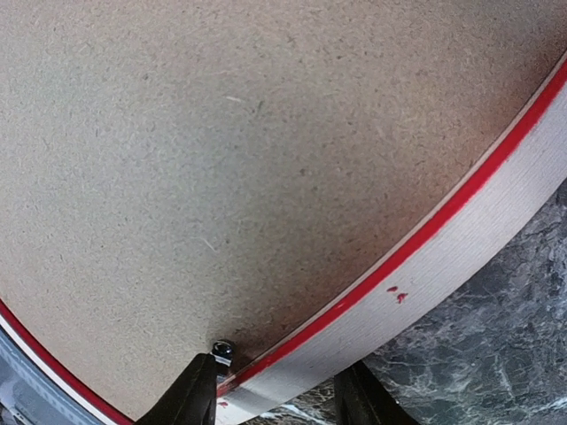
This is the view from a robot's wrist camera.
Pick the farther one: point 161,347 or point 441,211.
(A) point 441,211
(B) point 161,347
B
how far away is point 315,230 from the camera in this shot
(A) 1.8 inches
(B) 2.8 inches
B
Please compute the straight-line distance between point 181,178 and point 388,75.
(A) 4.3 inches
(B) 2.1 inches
B
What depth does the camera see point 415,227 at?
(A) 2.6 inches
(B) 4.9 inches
A
